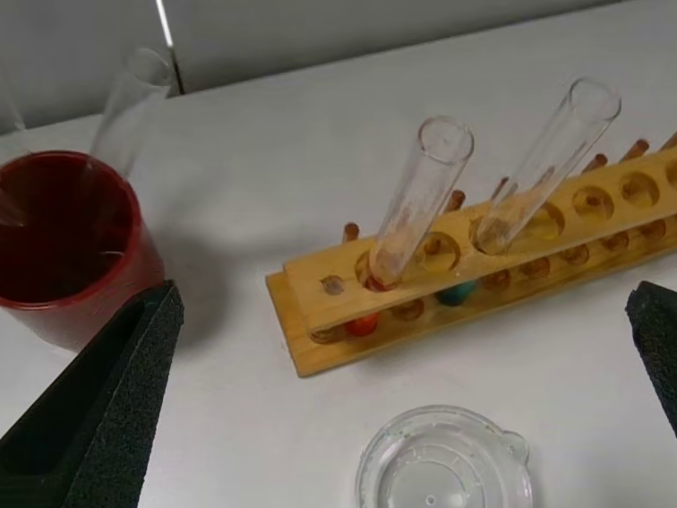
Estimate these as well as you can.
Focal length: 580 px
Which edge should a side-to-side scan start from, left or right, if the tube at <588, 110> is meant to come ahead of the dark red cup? right
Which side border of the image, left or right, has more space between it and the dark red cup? right
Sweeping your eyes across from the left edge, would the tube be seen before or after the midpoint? after
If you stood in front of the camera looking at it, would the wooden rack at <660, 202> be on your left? yes
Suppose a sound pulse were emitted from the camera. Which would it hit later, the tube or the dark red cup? the dark red cup
